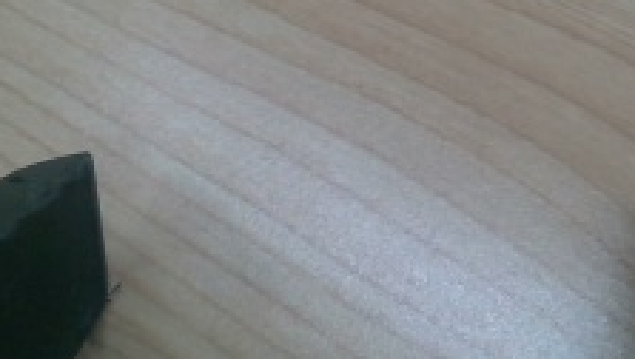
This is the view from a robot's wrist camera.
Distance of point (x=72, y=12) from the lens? approximately 0.121 m
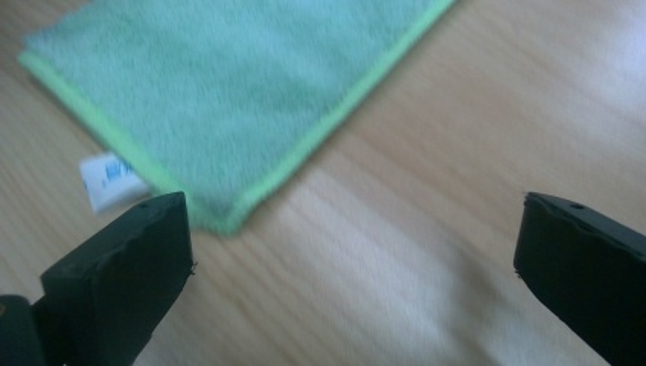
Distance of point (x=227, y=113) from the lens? approximately 0.135 m
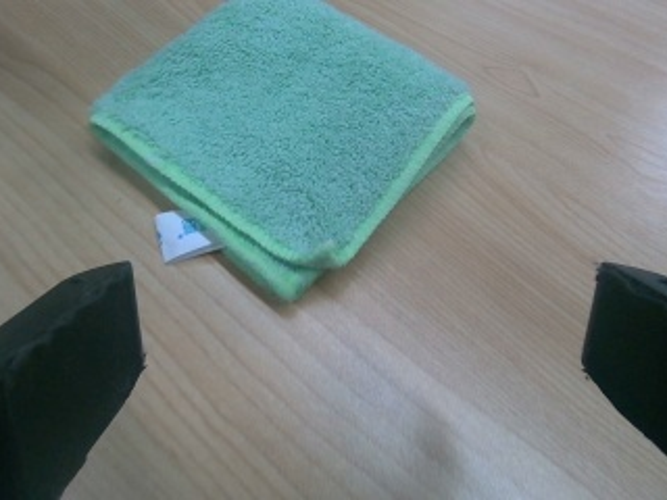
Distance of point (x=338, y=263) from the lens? approximately 0.158 m
